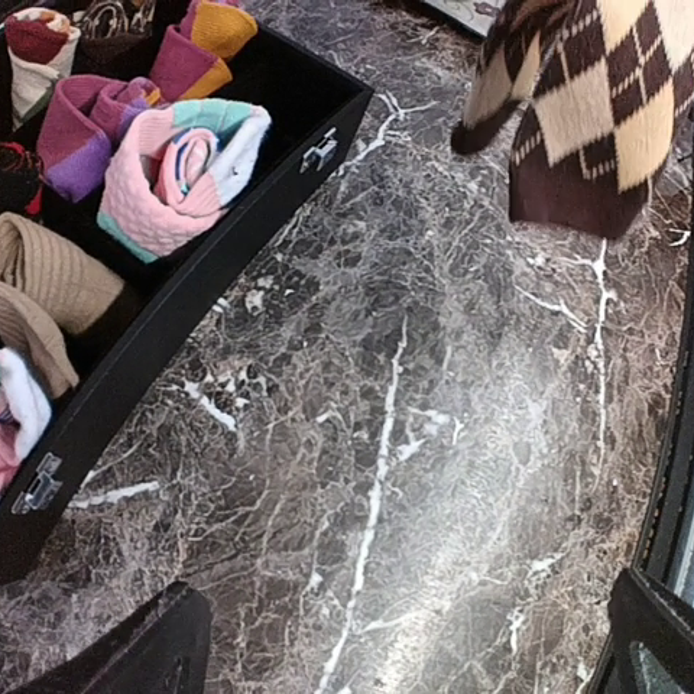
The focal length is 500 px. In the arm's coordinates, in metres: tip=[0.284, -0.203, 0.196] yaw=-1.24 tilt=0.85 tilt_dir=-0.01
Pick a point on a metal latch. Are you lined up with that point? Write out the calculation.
Metal latch: pixel (38, 498)
Spot straight below the gripper: (293, 559)
Offset right in the picture ≈ -0.122 m
Offset up in the picture ≈ 0.018 m
Picture right, in the arm's axes = (cos(yaw), sin(yaw)) = (cos(-1.24), sin(-1.24)) = (0.325, -0.946)
Picture up, in the arm's axes = (-sin(yaw), cos(yaw)) = (0.946, 0.325)
Move = offset right × picture right + offset up × picture up = -0.122 × (0.325, -0.946) + 0.018 × (0.946, 0.325) = (-0.023, 0.121) m
New position = tip + move = (0.284, -0.203) + (-0.023, 0.121) = (0.261, -0.082) m
Distance to move = √((-0.023)² + 0.121²) = 0.123 m
Lined up (within 0.02 m)? 0.123 ≥ 0.02, so no
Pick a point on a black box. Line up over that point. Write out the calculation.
Black box: pixel (314, 101)
Spot straight below the gripper: (293, 559)
Offset right in the picture ≈ -0.015 m, after correcting for the viewing angle (in raw pixels, the point is right of the landing spot)
Offset up in the picture ≈ 0.275 m
Picture right, in the arm's axes = (cos(yaw), sin(yaw)) = (cos(-1.24), sin(-1.24)) = (0.325, -0.946)
Picture up, in the arm's axes = (-sin(yaw), cos(yaw)) = (0.946, 0.325)
Move = offset right × picture right + offset up × picture up = -0.015 × (0.325, -0.946) + 0.275 × (0.946, 0.325) = (0.255, 0.104) m
New position = tip + move = (0.284, -0.203) + (0.255, 0.104) = (0.539, -0.099) m
Distance to move = √(0.255² + 0.104²) = 0.275 m
Lined up already (within 0.02 m)? 0.275 ≥ 0.02, so no
